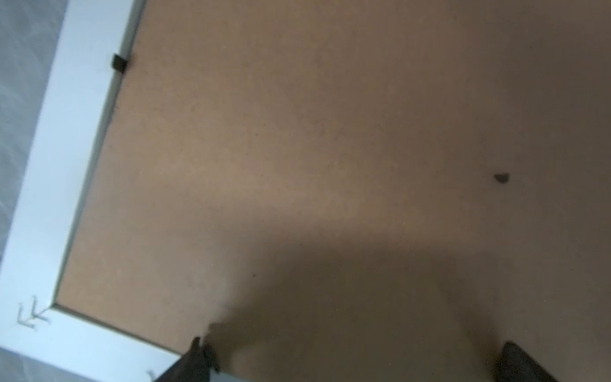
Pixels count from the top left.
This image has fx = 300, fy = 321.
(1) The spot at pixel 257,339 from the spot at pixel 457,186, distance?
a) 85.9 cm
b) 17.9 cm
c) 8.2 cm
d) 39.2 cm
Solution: c
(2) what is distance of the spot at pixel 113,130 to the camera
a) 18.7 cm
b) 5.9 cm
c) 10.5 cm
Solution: c
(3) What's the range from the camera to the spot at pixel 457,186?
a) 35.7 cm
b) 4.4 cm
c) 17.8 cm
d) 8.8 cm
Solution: d
